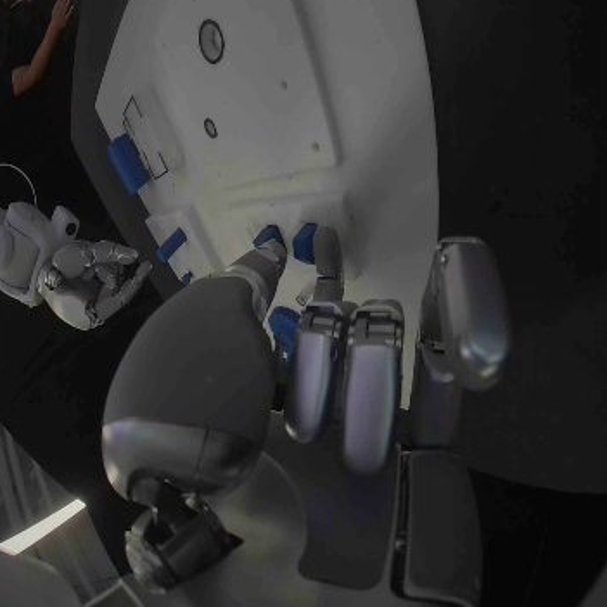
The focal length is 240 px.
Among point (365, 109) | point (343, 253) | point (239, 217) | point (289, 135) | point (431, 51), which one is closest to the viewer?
point (431, 51)

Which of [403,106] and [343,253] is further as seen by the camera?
[343,253]

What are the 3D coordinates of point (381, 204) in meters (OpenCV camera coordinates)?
(0.044, -0.043, 0.124)

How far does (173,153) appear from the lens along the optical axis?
6.96 inches

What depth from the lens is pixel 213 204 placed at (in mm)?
205

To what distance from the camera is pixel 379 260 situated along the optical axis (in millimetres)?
147

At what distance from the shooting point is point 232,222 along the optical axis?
0.192m

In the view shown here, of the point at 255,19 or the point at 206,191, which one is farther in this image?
the point at 206,191

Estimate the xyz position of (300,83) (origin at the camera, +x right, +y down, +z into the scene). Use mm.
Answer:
(0, -85, 95)

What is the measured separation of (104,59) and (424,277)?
1.225 ft

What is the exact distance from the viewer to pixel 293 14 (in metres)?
0.075

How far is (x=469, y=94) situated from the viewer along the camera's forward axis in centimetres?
7.2

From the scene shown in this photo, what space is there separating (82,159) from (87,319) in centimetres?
43.4

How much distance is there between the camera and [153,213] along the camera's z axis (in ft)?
0.978

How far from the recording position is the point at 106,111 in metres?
0.203

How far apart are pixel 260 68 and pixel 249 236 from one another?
11.1 cm

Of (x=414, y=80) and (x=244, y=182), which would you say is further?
(x=244, y=182)

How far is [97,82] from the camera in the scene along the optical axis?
0.600 feet

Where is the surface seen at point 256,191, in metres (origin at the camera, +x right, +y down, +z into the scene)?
(-0.034, -0.067, 0.166)

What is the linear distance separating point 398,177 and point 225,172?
0.122 metres

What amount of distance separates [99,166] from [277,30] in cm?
51.2

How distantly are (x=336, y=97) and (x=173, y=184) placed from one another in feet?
0.662

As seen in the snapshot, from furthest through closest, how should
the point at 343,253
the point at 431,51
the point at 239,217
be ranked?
1. the point at 239,217
2. the point at 343,253
3. the point at 431,51
